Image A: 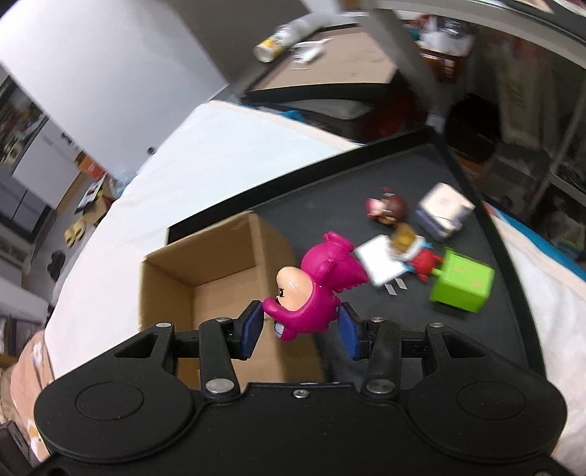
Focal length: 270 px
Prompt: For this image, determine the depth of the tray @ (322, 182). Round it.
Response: Around 14 inches.

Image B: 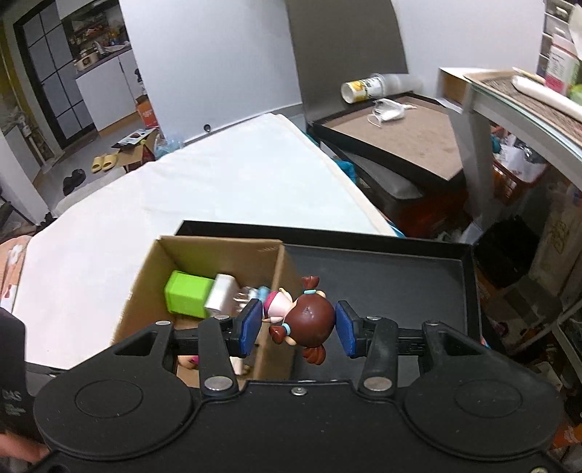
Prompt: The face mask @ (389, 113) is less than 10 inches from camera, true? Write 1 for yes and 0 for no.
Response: 0

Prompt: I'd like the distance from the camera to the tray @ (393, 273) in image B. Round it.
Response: Around 12 inches.

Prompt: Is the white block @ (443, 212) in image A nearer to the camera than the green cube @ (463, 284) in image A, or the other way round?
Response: The green cube.

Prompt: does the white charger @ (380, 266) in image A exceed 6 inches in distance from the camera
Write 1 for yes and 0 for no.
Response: 1

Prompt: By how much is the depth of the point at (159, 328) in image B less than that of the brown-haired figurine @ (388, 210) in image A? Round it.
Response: 7 inches.

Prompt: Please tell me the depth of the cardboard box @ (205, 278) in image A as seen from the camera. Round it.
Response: Around 12 inches.

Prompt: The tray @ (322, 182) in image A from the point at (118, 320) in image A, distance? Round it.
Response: Around 16 inches.

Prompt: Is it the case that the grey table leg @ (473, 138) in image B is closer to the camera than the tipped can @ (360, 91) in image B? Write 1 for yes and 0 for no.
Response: 1

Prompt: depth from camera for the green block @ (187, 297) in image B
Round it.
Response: Around 10 inches.

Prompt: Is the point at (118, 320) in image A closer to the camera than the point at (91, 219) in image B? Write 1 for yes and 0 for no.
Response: 1

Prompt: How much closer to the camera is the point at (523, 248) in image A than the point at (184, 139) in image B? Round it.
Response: 45 inches.

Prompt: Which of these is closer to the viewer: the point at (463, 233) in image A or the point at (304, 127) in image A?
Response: The point at (463, 233) in image A.

